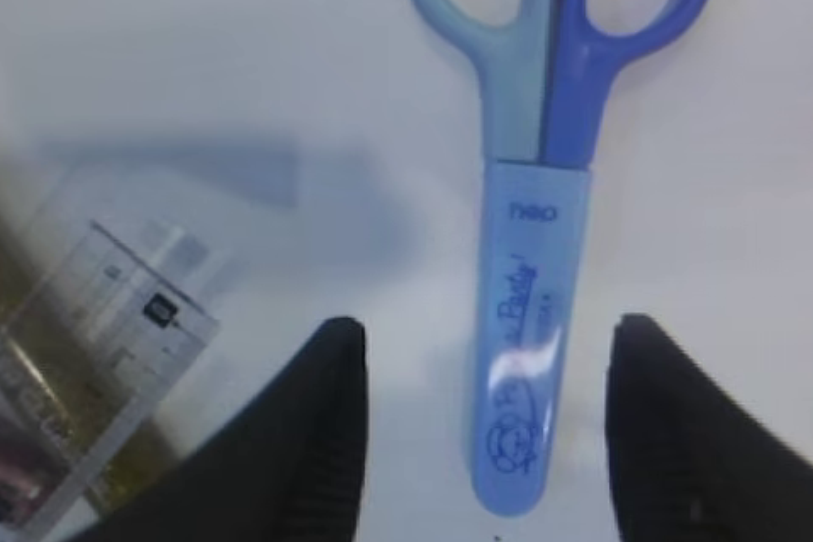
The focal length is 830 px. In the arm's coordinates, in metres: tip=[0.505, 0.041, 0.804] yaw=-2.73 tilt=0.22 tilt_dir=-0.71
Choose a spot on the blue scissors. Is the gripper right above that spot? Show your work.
Blue scissors: at (540, 165)
Where the gripper would land: (506, 312)
Error right in the image ≈ 0.005 m
Error up in the image ≈ 0.027 m
Image right, in the arm's axes = (cos(yaw), sin(yaw)) = (cos(-2.73), sin(-2.73)) = (-0.916, -0.400)
Image up, in the arm's axes = (-sin(yaw), cos(yaw)) = (0.400, -0.916)
Move = error right × image right + error up × image up = 0.005 × (-0.916, -0.400) + 0.027 × (0.400, -0.916) = (0.006, -0.027) m
New position = tip + move = (0.505, 0.041) + (0.006, -0.027) = (0.511, 0.014) m
Distance to move = √(0.006² + (-0.027)²) = 0.028 m
Lined up (within 0.02 m)? 0.028 ≥ 0.02, so no
